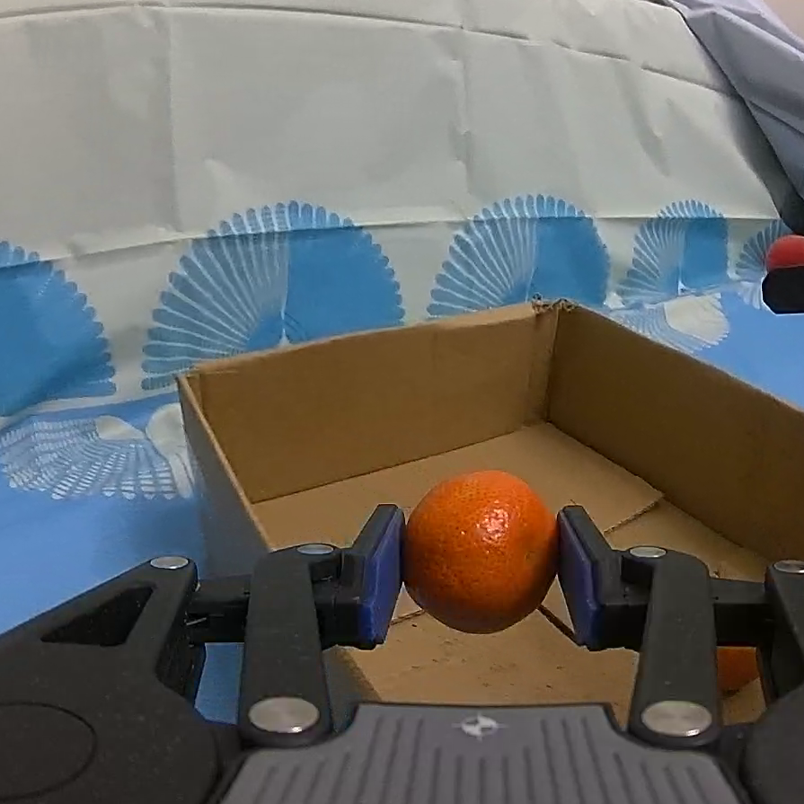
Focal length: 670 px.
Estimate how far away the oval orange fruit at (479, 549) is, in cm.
14.7
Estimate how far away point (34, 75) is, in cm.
43.2
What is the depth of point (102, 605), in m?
0.077
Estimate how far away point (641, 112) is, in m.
0.857
